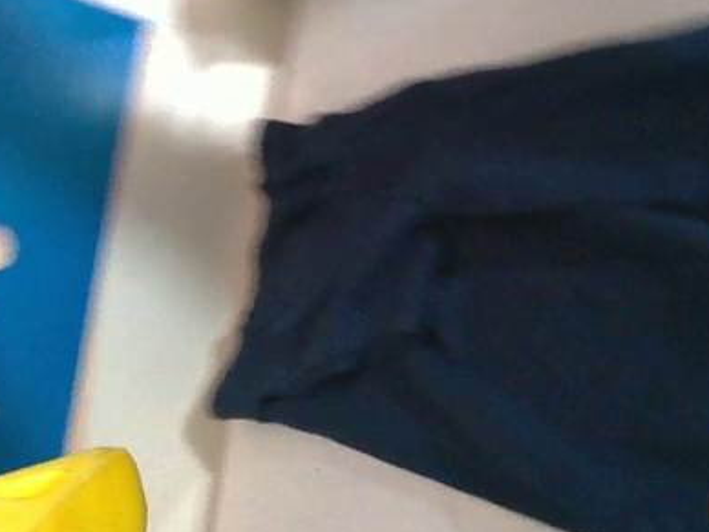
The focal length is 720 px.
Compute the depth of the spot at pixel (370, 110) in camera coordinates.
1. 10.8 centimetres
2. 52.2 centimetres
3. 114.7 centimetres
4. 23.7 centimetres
2
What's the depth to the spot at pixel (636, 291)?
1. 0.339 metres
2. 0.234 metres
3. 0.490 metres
1
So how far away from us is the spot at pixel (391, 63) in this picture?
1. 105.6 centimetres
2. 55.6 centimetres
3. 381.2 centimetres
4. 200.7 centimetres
2
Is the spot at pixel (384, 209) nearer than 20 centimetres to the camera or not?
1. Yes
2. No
2
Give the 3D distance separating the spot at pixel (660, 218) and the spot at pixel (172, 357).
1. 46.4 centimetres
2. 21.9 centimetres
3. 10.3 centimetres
1
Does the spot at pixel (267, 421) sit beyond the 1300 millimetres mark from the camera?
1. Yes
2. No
2
